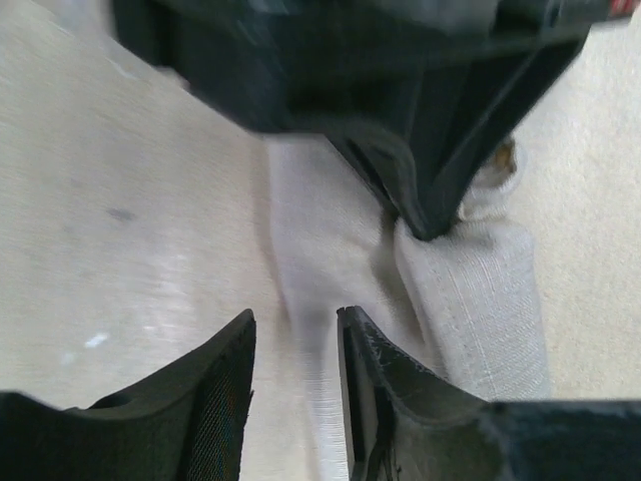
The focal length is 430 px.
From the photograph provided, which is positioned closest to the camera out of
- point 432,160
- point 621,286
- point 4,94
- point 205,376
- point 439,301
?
point 205,376

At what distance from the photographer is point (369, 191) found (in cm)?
16.7

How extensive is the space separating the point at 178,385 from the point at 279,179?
9.7 centimetres

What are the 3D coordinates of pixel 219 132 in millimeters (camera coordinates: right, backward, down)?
(-38, -164, -41)

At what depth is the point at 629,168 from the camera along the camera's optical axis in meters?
0.173

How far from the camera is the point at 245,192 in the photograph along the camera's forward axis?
0.168 meters

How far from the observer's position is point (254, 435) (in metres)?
0.185

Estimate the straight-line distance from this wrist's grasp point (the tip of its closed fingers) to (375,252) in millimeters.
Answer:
42

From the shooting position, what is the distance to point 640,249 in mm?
178

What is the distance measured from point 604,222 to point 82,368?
22.5cm

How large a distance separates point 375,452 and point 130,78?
15.0 cm

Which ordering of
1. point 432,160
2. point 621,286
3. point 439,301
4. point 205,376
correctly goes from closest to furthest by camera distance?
1. point 205,376
2. point 432,160
3. point 439,301
4. point 621,286

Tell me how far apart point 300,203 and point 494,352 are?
0.086 m

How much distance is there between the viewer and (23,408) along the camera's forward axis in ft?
0.127

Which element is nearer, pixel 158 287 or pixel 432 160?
pixel 432 160

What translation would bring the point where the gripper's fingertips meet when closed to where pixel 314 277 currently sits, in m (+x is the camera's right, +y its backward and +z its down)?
(0.004, -0.024, -0.012)

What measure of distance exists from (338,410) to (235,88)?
16.0cm

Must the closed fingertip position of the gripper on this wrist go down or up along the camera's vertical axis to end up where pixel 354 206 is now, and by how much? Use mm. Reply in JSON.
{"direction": "up", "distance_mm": 39}

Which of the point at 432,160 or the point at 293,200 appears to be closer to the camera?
the point at 432,160

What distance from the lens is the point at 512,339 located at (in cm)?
14.2

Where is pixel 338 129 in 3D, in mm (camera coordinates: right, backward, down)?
(3, -67, -17)

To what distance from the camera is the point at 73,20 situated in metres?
0.156

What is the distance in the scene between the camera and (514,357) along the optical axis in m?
0.142

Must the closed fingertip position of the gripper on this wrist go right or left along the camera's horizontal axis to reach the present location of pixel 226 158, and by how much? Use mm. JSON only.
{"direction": "left", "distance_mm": 30}

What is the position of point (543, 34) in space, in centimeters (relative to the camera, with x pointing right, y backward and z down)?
(3.9, -7.3, -3.6)

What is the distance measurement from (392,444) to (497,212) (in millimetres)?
126
